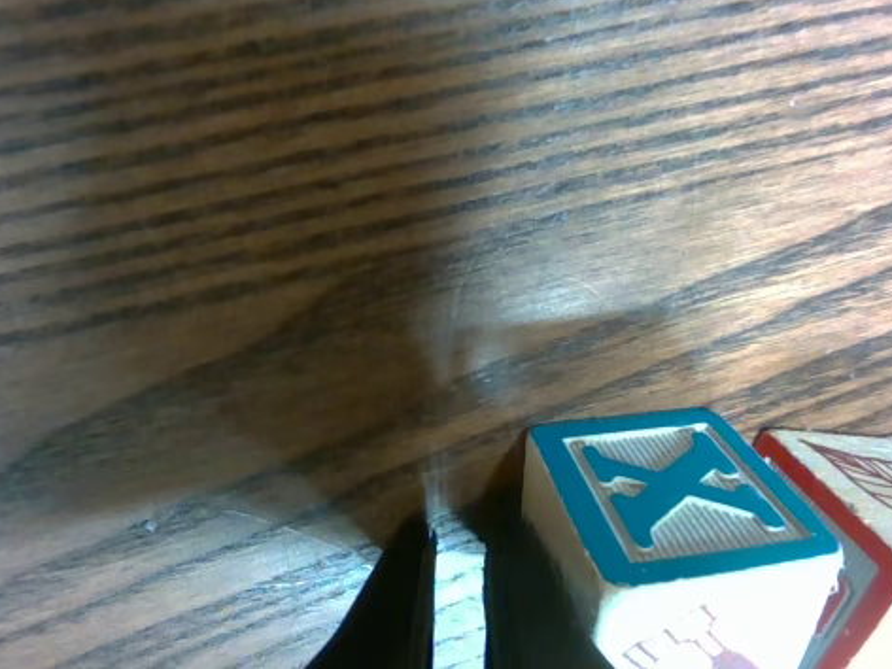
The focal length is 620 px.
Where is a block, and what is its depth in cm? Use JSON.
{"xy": [694, 548], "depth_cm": 7.0}
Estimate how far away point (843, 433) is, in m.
0.102
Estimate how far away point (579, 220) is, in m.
0.076
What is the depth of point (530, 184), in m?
0.073
